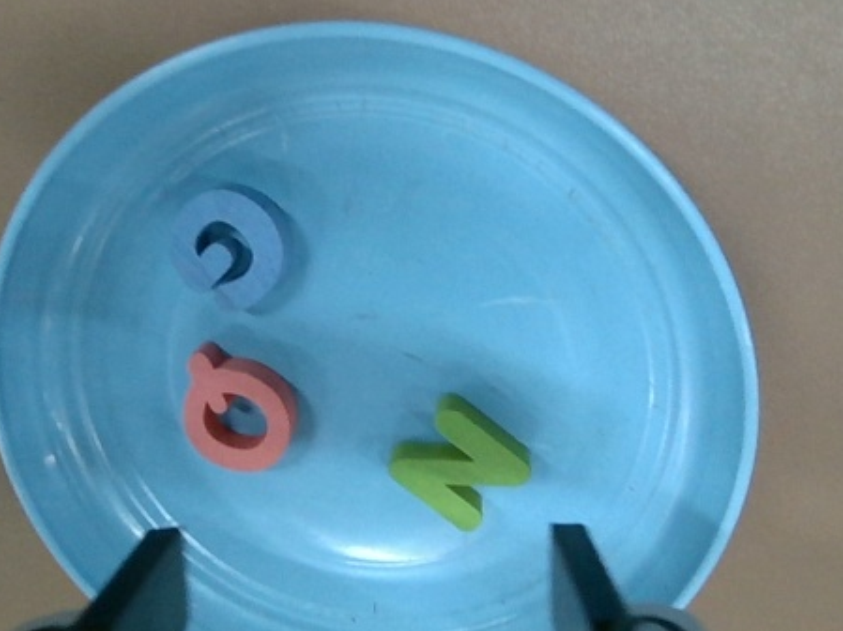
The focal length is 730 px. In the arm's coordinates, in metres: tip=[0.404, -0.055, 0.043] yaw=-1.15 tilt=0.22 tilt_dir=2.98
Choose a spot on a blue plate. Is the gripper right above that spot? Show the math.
Blue plate: at (496, 250)
Where the gripper would land: (392, 459)
Gap right in the picture ≈ 0.027 m
Gap up in the picture ≈ 0.058 m
Picture right, in the arm's axes = (cos(yaw), sin(yaw)) = (cos(-1.15), sin(-1.15)) = (0.408, -0.913)
Picture up, in the arm's axes = (-sin(yaw), cos(yaw)) = (0.913, 0.408)
Move = gap right × picture right + gap up × picture up = 0.027 × (0.408, -0.913) + 0.058 × (0.913, 0.408) = (0.064, -0.001) m
New position = tip + move = (0.404, -0.055) + (0.064, -0.001) = (0.468, -0.056) m
Distance to move = √(0.064² + (-0.001)²) = 0.064 m
Lined up (within 0.02 m)? 0.064 ≥ 0.02, so no
